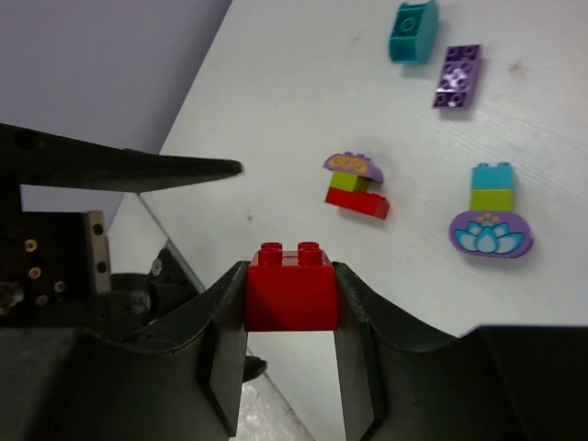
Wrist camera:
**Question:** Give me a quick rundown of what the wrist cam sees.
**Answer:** The gripper is holding a toy building brick above a pale tabletop. Several other colourful toy bricks are on the table, some loose and some stacked together. Dark robot hardware shows at the left edge.

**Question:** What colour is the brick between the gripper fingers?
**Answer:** Red

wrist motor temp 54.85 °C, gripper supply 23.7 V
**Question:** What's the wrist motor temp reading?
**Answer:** The wrist motor temp reads 54.85 °C.

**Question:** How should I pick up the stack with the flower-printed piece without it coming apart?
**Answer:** Grip it gently and lift slowly without twisting, since the joined bricks could separate.

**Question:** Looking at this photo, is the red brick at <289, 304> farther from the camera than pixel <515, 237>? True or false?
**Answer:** False

